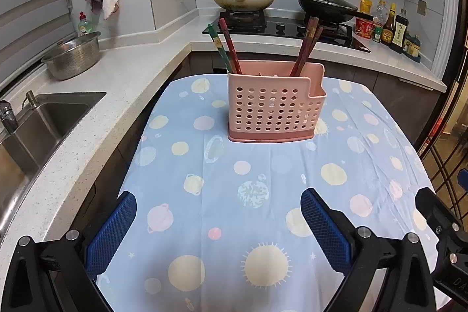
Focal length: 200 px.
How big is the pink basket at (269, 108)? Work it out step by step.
Physical size ≈ 15.8 cm
Opposite edges: (277, 60), (277, 142)
Size in the image = 142 − 60 = 82 px
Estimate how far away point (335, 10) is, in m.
0.66
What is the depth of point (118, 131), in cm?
37.9
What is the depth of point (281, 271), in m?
0.21
